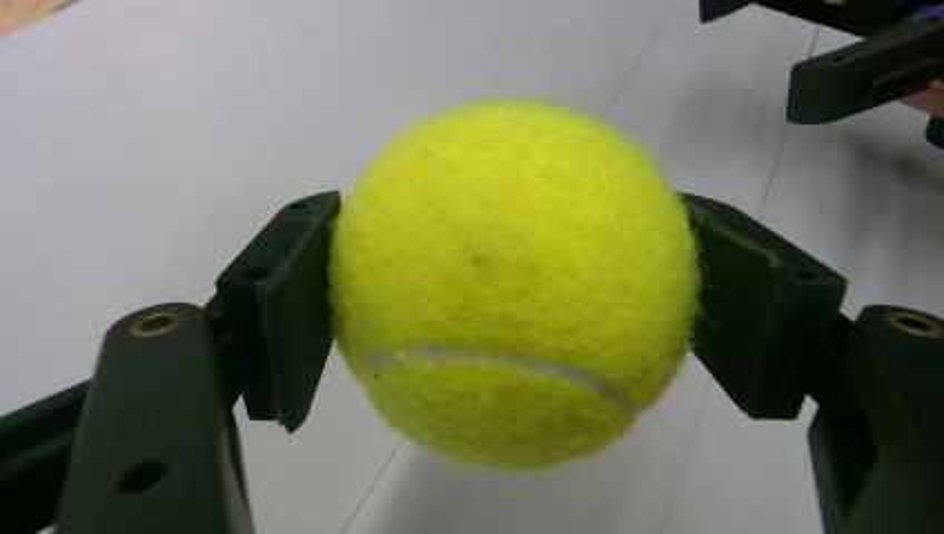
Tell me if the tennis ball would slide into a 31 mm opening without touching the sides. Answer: nope
